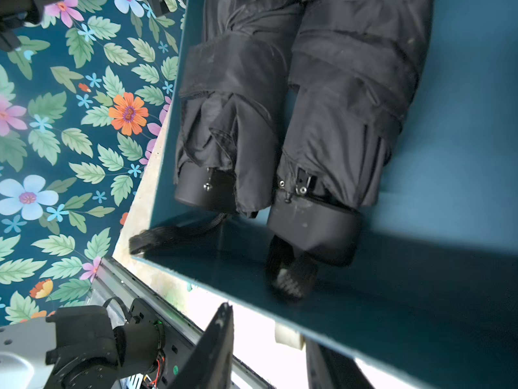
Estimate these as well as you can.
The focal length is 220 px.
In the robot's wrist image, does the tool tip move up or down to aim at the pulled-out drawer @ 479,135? up
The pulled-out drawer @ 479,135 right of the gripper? yes
